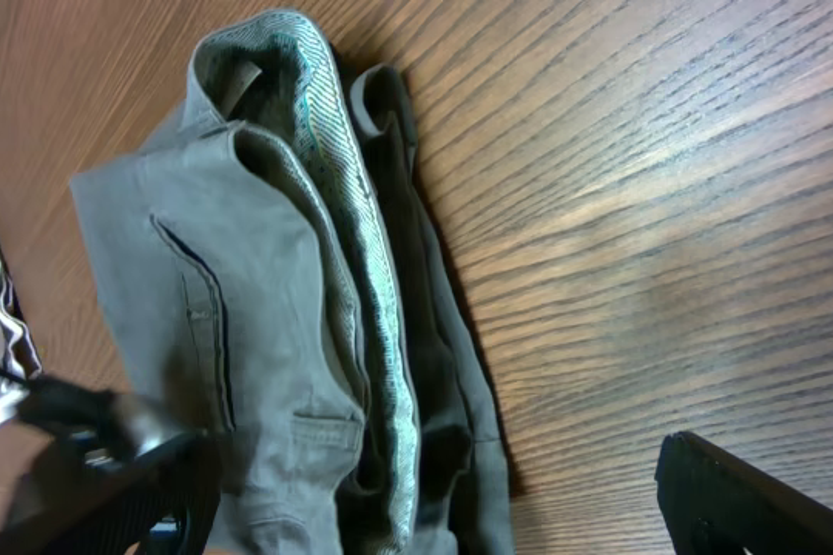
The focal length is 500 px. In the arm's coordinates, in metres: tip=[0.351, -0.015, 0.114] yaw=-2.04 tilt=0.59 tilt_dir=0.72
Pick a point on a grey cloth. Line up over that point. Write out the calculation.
Grey cloth: at (465, 511)
Going straight down, the gripper lands at: (605, 304)
Gap right in the picture ≈ -0.054 m
Gap up in the picture ≈ -0.108 m
Picture right, in the arm's axes = (cos(yaw), sin(yaw)) = (cos(-2.04), sin(-2.04)) = (-0.452, -0.892)
Picture up, in the arm's axes = (-sin(yaw), cos(yaw)) = (0.892, -0.452)
Move = gap right × picture right + gap up × picture up = -0.054 × (-0.452, -0.892) + (-0.108) × (0.892, -0.452) = (-0.072, 0.097) m
Target = tip + move = (0.351, -0.015) + (-0.072, 0.097) = (0.279, 0.082) m
Distance to move = √((-0.072)² + 0.097²) = 0.121 m
Already lined up (within 0.02 m)? 0.121 ≥ 0.02, so no
